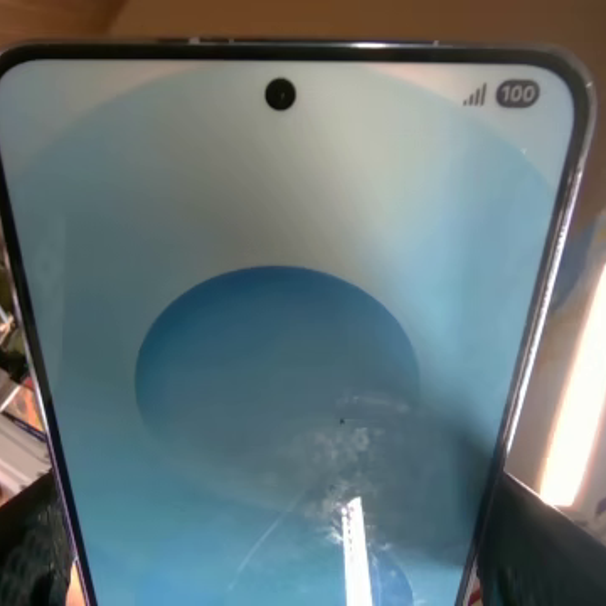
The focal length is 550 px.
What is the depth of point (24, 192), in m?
0.068
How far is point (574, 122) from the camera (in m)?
0.062
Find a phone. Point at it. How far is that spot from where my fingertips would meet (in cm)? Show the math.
Where the fingertips would meet: at (273, 497), depth: about 9.5 cm
Phone: at (283, 204), depth: about 6.6 cm
Ahead = object depth - fingertip depth = 6.6 - 9.5 = -2.9 cm
Right of the fingertips: about 0.2 cm
Down from the fingertips: about -4.6 cm
Straight-line distance = sqrt(ahead^2 + right^2 + down^2) = sqrt((-2.9)^2 + 0.2^2 + (-4.6)^2) = 5.4 cm
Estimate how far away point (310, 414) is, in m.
0.078
